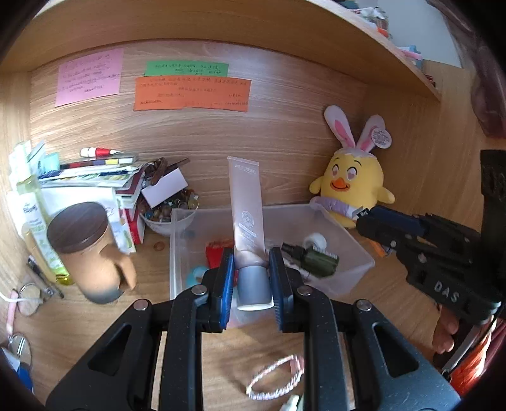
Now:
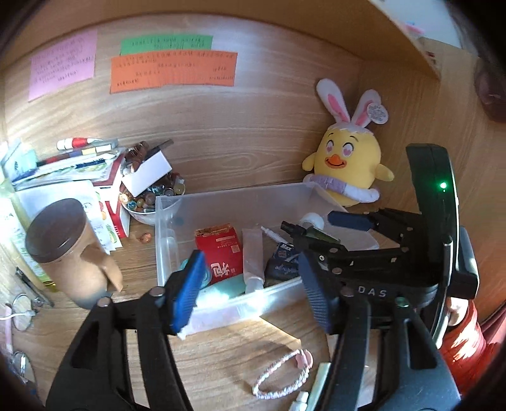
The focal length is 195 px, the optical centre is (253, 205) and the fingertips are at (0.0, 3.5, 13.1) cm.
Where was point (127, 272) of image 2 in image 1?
[139, 275]
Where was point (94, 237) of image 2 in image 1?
[113, 239]
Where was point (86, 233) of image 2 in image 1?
[107, 233]
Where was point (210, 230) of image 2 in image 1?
[219, 243]
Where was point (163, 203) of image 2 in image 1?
[178, 215]
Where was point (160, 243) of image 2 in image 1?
[174, 251]
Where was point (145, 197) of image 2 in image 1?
[161, 208]
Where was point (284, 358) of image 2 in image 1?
[279, 362]
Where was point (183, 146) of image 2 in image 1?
[199, 164]
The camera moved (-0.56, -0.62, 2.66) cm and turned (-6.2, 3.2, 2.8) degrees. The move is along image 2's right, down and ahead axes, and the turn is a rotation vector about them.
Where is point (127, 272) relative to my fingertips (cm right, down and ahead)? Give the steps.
Same point in image 1: (139, 275)
Lens distortion: large, but it mostly cancels out here
With the camera's turn undone = (139, 275) rotated by (6.2, -3.2, -2.8) degrees = (131, 260)
Shift in y = 260 - 272 = -12 px
Pixels from centre = 260 - 205 = 55 px
Depth = (focal length * move down - pixels from centre * move ahead) / shift = (195 * (-0.62) - 55 * 2.66) / (-12) = (-120.9 - 146.3) / (-12) = -267.2 / (-12) = 22.3 cm
Right of the camera: about -17.9 cm
Down from the camera: about 9.6 cm
Offset = (right, down, depth) - fingertips = (-17.9, 9.6, 22.3) - (0.0, 3.5, 13.1) = (-17.9, 6.1, 9.2) cm
Between the fingers? no
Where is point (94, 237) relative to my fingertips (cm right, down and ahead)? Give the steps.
Same point in image 1: (113, 239)
Lens distortion: large, but it mostly cancels out here
With the camera's turn undone = (113, 239) rotated by (6.2, -3.2, -2.8) degrees = (100, 226)
Shift in y = 226 - 237 = -11 px
Pixels from centre = 226 - 205 = 21 px
Depth = (focal length * move down - pixels from centre * move ahead) / shift = (195 * (-0.62) - 21 * 2.66) / (-11) = (-120.9 - 55.86) / (-11) = -176.76 / (-11) = 16.1 cm
Right of the camera: about -17.6 cm
Down from the camera: about 3.6 cm
Offset = (right, down, depth) - fingertips = (-17.6, 3.6, 16.1) - (0.0, 3.5, 13.1) = (-17.6, 0.1, 3.0) cm
Between the fingers? no
